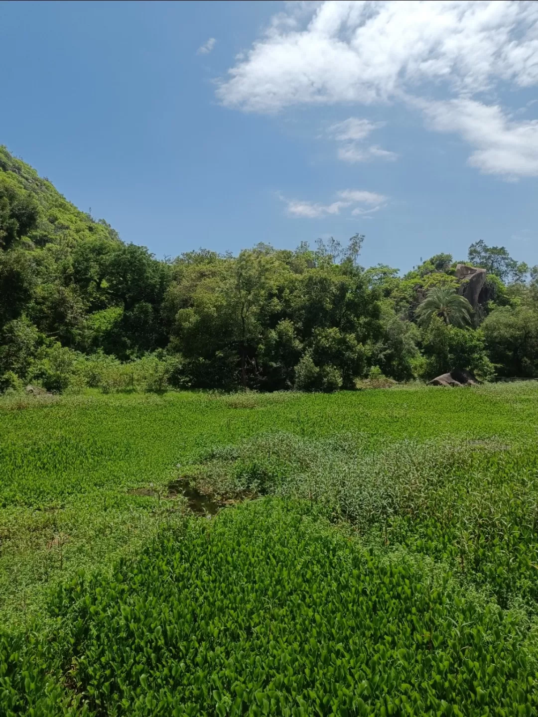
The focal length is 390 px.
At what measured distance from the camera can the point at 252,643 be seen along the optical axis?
4137 mm

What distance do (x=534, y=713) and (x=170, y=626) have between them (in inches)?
134

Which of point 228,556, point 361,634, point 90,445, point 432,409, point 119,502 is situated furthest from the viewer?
point 432,409

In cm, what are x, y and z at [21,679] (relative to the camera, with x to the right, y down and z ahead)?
(-231, 300, 368)

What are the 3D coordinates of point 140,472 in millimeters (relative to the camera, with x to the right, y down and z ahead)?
(-3417, 3032, 10500)

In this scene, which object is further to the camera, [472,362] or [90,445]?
[472,362]

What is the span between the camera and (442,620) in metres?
4.38

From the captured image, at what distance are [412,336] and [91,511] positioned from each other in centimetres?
3194

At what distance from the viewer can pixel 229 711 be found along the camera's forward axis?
10.9ft

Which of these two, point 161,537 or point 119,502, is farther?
point 119,502

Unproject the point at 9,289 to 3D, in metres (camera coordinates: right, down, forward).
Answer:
(-14.68, -3.93, 22.27)

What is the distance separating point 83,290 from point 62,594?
31976 mm

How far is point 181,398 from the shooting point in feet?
72.0

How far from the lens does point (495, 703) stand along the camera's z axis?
3344 mm

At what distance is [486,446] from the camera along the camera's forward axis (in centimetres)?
1109

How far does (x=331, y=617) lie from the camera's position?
14.6ft

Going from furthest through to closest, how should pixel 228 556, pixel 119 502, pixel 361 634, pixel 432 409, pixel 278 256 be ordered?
pixel 278 256
pixel 432 409
pixel 119 502
pixel 228 556
pixel 361 634

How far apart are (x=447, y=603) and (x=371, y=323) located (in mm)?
24469

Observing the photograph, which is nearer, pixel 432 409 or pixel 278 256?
pixel 432 409

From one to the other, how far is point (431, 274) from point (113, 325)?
40.7 m

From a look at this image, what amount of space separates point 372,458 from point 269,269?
724 inches

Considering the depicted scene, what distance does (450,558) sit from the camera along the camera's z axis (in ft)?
19.0

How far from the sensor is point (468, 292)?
48.1 m
